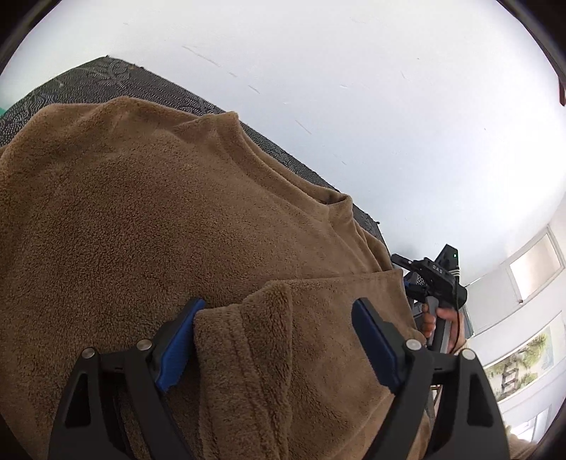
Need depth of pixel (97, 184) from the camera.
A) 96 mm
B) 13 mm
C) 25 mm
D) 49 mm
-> A
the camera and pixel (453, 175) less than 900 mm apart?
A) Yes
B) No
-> A
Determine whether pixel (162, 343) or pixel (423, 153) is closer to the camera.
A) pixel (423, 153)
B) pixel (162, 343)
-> B
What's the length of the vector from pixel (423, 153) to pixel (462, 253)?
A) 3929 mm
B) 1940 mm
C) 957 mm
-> C
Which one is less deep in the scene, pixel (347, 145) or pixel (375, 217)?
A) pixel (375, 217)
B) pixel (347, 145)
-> B
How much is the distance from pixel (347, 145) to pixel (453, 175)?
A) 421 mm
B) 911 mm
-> A
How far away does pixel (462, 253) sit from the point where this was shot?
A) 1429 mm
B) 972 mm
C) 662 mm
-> B
